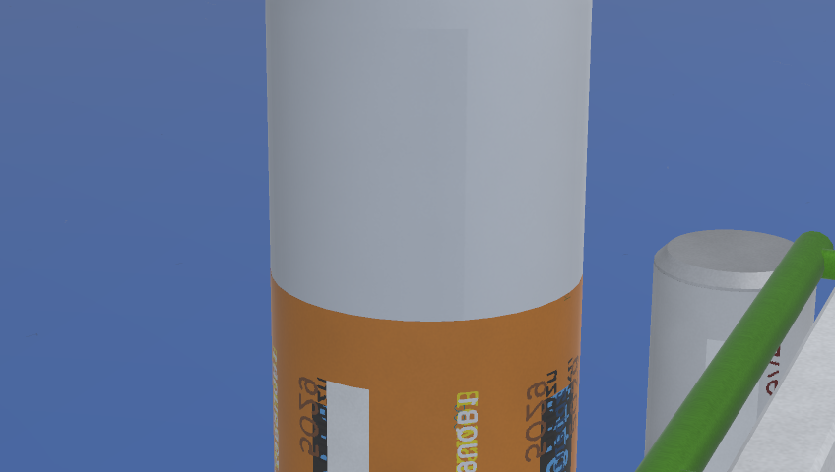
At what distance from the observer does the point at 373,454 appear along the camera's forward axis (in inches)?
19.48

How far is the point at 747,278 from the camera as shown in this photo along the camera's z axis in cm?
58.3

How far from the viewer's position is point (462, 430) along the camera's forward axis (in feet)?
1.612

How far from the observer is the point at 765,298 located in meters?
0.442

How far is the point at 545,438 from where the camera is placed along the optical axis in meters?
0.507

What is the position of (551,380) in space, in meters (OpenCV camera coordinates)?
(0.037, 0.039, 0.503)

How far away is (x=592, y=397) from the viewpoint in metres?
0.830

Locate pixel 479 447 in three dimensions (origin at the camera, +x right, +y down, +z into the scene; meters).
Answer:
(0.016, 0.057, 0.494)

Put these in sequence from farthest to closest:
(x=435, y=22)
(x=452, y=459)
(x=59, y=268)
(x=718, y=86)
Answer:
(x=718, y=86)
(x=59, y=268)
(x=452, y=459)
(x=435, y=22)

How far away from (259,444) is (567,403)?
0.290 meters

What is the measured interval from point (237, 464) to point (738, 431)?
24.4 cm

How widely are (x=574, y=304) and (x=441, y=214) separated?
57mm

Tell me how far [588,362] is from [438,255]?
0.406 m

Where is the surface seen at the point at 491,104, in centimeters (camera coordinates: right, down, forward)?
(1.9, -3.3, 46.6)

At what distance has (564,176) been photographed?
48.9 centimetres

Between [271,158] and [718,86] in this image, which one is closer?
[271,158]

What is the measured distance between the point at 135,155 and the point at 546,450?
74.7 centimetres

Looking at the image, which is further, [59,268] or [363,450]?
[59,268]

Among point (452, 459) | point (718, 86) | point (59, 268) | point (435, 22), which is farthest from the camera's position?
point (718, 86)

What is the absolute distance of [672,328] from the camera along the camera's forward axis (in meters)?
0.597

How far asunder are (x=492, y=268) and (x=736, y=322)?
134mm

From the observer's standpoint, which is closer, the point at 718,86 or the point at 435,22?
the point at 435,22

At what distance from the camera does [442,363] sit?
1.590 feet
